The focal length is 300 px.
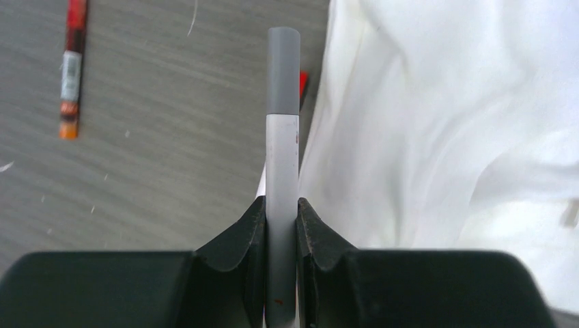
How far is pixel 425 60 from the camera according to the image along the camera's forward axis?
0.14 m

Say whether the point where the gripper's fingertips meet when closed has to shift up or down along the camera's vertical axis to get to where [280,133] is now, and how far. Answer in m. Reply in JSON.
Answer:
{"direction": "up", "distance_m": 0.030}

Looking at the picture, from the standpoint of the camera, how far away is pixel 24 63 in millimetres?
211

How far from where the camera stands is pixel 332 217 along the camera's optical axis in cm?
16.4

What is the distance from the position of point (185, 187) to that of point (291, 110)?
0.402ft

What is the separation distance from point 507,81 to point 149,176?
0.22 m

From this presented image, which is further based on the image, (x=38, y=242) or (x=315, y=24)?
(x=38, y=242)

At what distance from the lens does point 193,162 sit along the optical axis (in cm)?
19.8

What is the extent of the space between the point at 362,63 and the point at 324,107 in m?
0.03

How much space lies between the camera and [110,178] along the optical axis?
20.9cm

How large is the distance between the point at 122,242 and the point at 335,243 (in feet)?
0.61

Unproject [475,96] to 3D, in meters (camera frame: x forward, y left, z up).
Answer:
(0.144, -0.093, 0.035)

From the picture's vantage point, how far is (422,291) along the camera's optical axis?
31mm

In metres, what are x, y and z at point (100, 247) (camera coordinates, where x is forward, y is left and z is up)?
(0.215, 0.137, -0.058)

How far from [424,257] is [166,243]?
0.20m

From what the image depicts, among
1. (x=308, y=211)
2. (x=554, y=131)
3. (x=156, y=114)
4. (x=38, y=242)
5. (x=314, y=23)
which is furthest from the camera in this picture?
(x=38, y=242)

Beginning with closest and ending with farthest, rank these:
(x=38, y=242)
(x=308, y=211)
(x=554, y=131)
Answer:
1. (x=308, y=211)
2. (x=554, y=131)
3. (x=38, y=242)

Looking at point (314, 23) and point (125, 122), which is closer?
point (314, 23)

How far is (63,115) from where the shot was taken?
201 mm

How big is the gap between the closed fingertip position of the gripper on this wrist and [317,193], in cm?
2.9

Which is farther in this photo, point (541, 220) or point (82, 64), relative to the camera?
point (82, 64)

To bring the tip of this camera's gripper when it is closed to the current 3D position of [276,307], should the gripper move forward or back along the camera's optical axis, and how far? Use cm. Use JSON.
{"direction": "back", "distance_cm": 4.6}

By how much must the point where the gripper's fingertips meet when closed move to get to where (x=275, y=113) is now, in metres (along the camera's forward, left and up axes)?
(-0.045, 0.001, 0.037)

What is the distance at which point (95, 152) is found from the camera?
0.684ft

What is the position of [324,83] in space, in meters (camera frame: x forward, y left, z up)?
(0.171, -0.022, 0.049)

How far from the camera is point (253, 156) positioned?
19.1cm

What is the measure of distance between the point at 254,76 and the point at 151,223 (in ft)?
0.40
